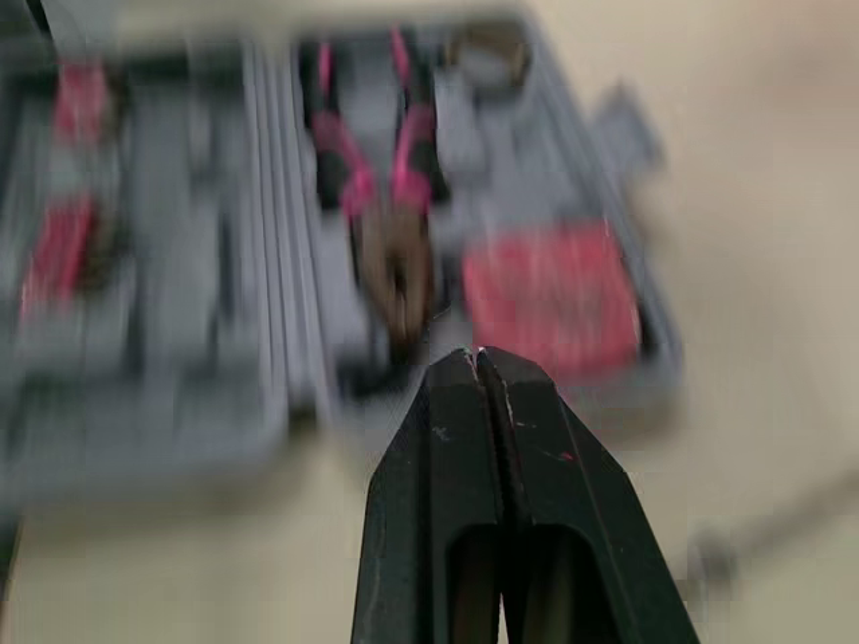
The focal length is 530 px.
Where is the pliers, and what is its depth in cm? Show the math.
Pixel: (389, 227)
Opposite edges: (320, 201), (446, 183)
Span in the image = sqrt((446 - 320)^2 + (201 - 183)^2) = 127 px
Physical span: about 4.9 cm
Depth = focal length * physical span / span in the image = 530 * 4.9 / 127 = 20.4 cm
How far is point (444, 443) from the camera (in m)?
0.066
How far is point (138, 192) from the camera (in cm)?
20.8
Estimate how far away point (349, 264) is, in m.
0.188
